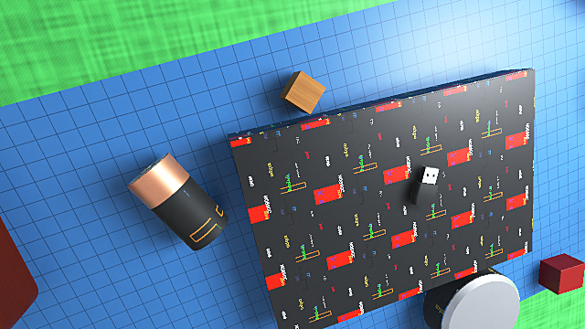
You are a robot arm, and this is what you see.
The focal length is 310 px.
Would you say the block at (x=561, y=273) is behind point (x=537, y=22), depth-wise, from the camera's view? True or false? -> True.
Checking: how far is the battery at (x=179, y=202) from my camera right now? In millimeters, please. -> 196 millimeters.
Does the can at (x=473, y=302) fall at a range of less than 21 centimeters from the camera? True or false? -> False.
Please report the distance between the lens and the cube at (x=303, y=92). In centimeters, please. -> 21.1 centimeters.
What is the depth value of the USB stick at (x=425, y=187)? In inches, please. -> 9.1 inches.
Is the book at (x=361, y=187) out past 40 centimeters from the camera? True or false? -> False.
